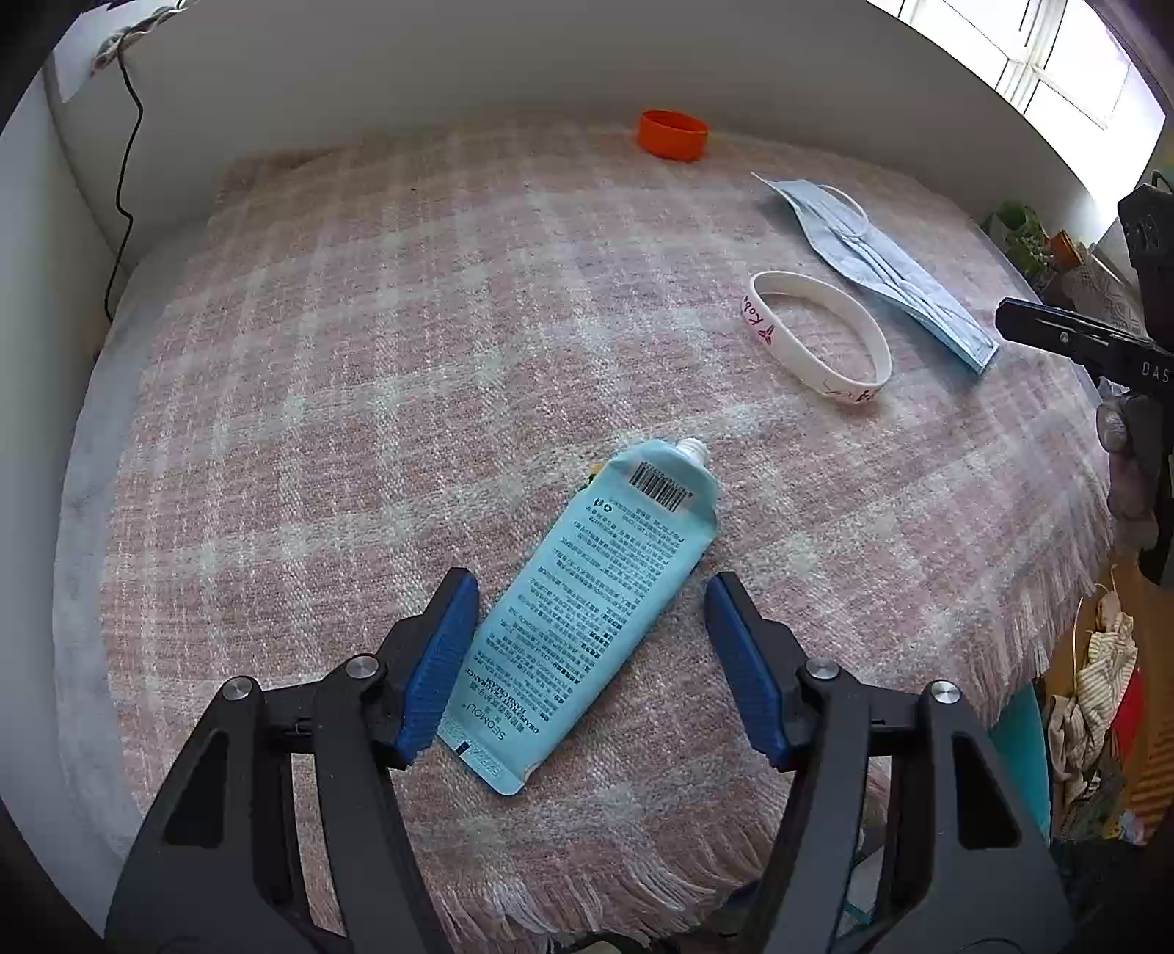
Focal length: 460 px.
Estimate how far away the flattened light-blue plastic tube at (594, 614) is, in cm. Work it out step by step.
True size ≈ 3.4 cm
Edges: (526, 563), (637, 646)
Apparent size = √((637 − 526)² + (646 − 563)²) = 139 px
Depth = focal length × true size ÷ apparent size = 460 × 3.4 ÷ 139 = 11.3 cm
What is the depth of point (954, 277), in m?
0.230
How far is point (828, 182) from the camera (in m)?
0.259
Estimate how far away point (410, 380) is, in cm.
14.8
